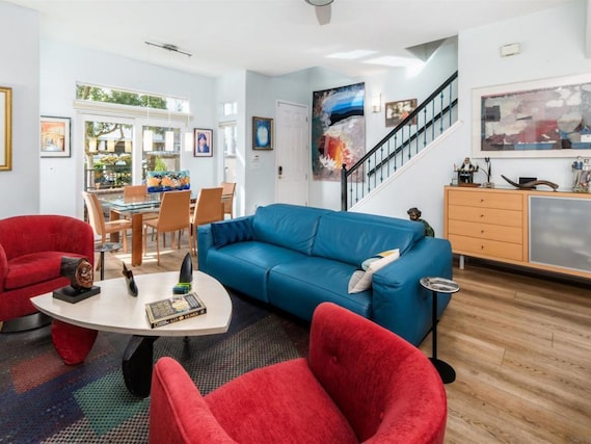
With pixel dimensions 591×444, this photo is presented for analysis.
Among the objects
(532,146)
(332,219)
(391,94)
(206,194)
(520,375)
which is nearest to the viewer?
(520,375)

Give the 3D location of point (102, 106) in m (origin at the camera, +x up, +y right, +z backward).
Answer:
(1.77, -2.96, -5.31)

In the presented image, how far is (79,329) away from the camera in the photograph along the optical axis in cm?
217

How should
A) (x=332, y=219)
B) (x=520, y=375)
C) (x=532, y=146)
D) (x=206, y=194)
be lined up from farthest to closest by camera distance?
(x=206, y=194) → (x=532, y=146) → (x=332, y=219) → (x=520, y=375)

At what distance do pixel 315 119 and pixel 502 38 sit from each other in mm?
4019

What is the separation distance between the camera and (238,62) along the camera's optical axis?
228 inches

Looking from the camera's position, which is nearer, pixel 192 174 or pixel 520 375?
pixel 520 375

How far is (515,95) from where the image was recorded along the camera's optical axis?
3.97 metres

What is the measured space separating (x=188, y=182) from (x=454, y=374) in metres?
4.34

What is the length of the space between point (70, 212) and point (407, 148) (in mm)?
5418

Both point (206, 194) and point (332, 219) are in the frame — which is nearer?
point (332, 219)

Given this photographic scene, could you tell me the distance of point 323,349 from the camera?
1.39m

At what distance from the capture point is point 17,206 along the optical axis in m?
3.68

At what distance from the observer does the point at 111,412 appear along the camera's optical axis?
72.0 inches

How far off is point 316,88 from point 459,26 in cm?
370

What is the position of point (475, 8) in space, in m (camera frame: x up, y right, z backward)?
(2.23, 1.88, -3.70)

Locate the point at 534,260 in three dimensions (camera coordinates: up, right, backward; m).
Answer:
(-0.39, 2.44, -3.62)

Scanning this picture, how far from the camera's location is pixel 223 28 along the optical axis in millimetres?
4278

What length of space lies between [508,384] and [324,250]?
1.64m

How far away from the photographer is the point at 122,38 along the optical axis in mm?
4683

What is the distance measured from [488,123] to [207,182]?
4.93 meters

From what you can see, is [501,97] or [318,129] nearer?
[501,97]

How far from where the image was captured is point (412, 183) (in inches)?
191
